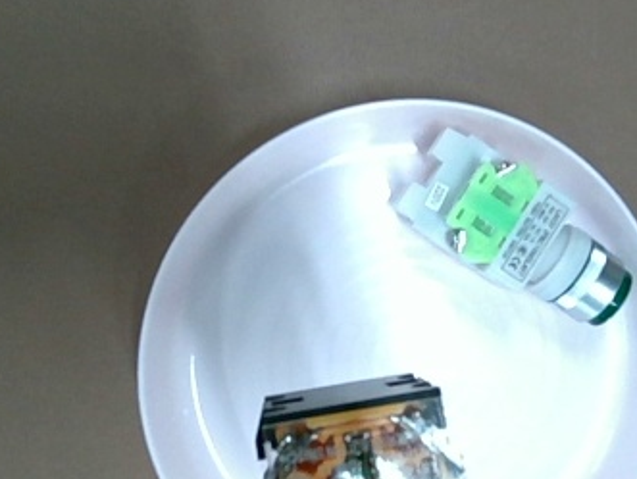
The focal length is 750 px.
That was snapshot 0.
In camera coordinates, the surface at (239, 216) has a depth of 249 mm.
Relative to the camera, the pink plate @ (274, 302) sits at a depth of 256 mm.
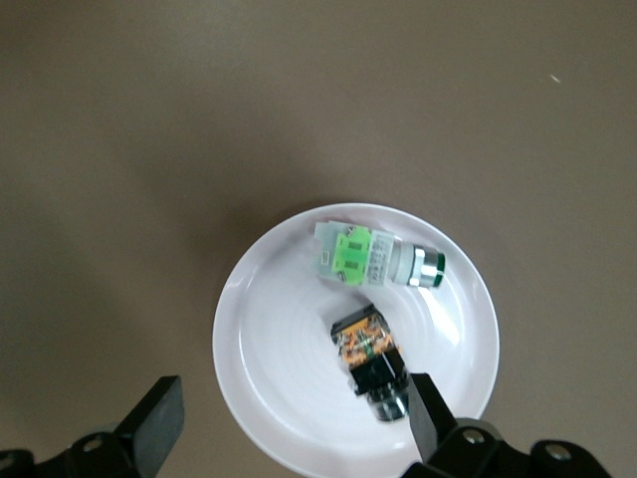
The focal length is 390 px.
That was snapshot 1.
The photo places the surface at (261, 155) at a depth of 260 mm.
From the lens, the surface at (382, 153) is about 256 mm away.
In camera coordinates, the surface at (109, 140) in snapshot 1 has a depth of 265 mm.
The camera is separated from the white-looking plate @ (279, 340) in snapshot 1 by 262 mm.
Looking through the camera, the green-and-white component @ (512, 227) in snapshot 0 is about 234 mm away.
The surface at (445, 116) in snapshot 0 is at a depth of 244 mm.
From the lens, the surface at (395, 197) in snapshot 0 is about 252 mm away.
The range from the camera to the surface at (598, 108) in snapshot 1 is 247 mm.
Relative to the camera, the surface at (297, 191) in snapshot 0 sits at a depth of 251 mm.
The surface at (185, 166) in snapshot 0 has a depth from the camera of 256 mm.
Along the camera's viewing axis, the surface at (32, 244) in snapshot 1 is 271 mm out.
